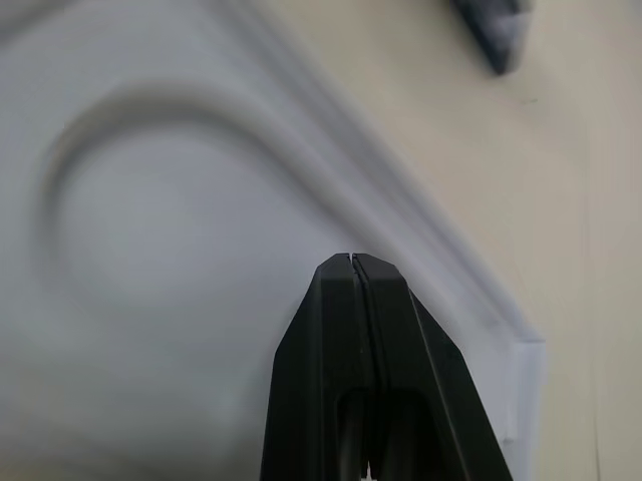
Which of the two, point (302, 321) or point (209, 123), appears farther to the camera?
point (209, 123)

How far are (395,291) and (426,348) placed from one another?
0.01 metres

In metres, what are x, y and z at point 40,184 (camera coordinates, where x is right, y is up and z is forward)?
(-0.058, 0.012, 0.082)

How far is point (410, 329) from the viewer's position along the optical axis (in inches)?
2.55

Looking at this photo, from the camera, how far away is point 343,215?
0.12m

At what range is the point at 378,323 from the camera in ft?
0.22

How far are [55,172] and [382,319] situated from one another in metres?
0.07

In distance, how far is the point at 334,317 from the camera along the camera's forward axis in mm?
67

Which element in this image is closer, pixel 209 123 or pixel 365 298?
pixel 365 298

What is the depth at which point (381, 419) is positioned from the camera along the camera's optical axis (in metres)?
0.06

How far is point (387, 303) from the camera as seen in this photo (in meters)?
0.07

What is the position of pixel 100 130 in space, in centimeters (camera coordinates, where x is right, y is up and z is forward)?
(-4.9, 2.5, 9.0)

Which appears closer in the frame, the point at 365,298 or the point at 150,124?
the point at 365,298

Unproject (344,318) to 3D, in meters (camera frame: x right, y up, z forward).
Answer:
(0.005, -0.013, 0.067)

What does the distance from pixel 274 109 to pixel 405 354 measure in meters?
0.08

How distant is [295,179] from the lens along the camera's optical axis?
0.376ft

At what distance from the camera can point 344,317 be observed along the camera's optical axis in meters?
0.07

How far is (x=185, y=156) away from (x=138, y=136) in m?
0.01

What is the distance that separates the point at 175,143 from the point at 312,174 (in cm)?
4.0

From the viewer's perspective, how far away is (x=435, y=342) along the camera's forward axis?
0.06m
